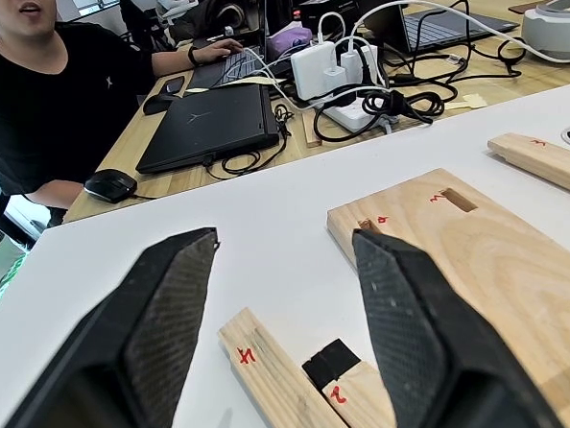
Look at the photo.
Question: camera to pixel (x=213, y=148) distance pls
A) 106.7 cm B) 50.7 cm C) 24.1 cm
Answer: B

Question: I'd like the distance from the camera to the seat board @ (x=479, y=250).
A) 23.2 cm B) 12.8 cm C) 42.1 cm
Answer: A

Question: Which of these two is further from the camera: pixel (x=273, y=341), pixel (x=97, y=222)?
A) pixel (x=97, y=222) B) pixel (x=273, y=341)
Answer: A

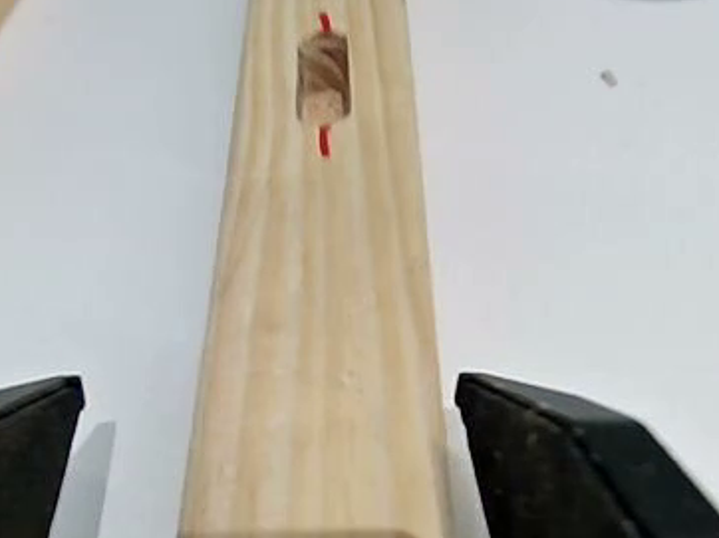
Question: camera to the flat leg @ (x=318, y=239) distance pls
A) 11.3 cm B) 24.2 cm
Answer: A

Question: I'd like the distance from the camera to pixel (x=155, y=255).
A) 60.4 cm B) 6.1 cm C) 28.1 cm D) 13.1 cm
Answer: D

Question: Which of these two is further from the camera: pixel (x=346, y=247), pixel (x=273, y=6)?
A) pixel (x=346, y=247) B) pixel (x=273, y=6)
Answer: B

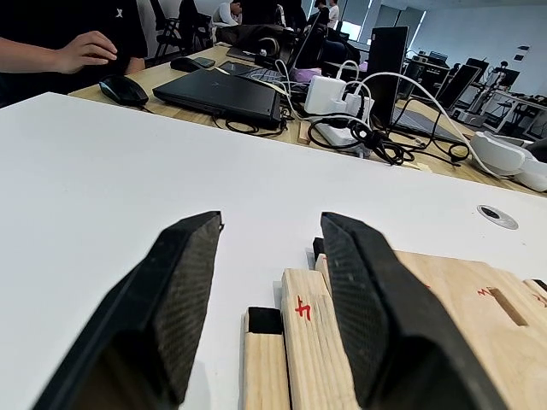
Question: camera to the red-marked stick @ (x=313, y=351) distance pls
A) 58.7 cm B) 14.9 cm C) 37.1 cm D) 23.5 cm
Answer: B

Question: I'd like the distance from the camera to pixel (x=519, y=226).
A) 9.6 cm B) 24.5 cm C) 15.3 cm D) 39.2 cm
Answer: D

Question: Which of these two is further from the camera: pixel (x=342, y=396), pixel (x=96, y=118)?
A) pixel (x=342, y=396) B) pixel (x=96, y=118)
Answer: B

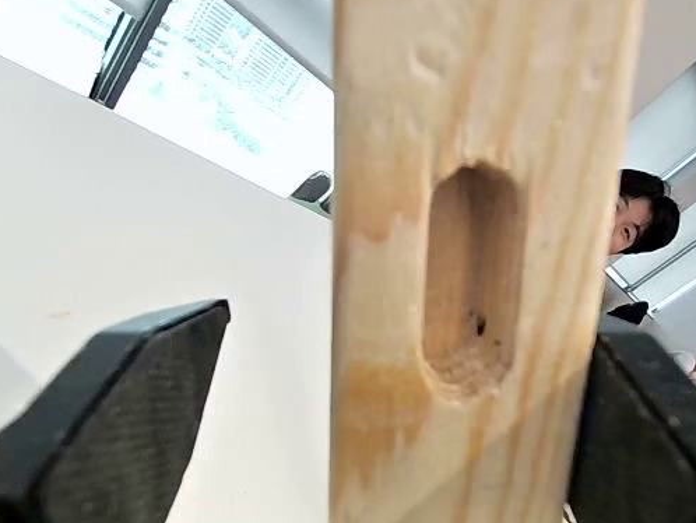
Question: camera to pixel (x=397, y=217) distance pls
A) 3.9 cm B) 2.5 cm C) 9.8 cm D) 6.2 cm
Answer: D

Question: I'd like the distance from the camera to the stool leg @ (x=484, y=273).
A) 12.9 cm B) 7.0 cm C) 23.7 cm D) 43.7 cm
Answer: B

